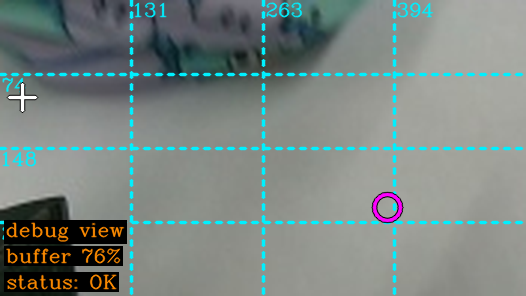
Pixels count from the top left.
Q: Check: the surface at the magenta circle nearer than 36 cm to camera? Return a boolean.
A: True
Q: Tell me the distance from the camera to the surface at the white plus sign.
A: Maybe 20.5 cm.
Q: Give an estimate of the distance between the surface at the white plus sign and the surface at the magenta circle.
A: Best guess: 11.4 cm.
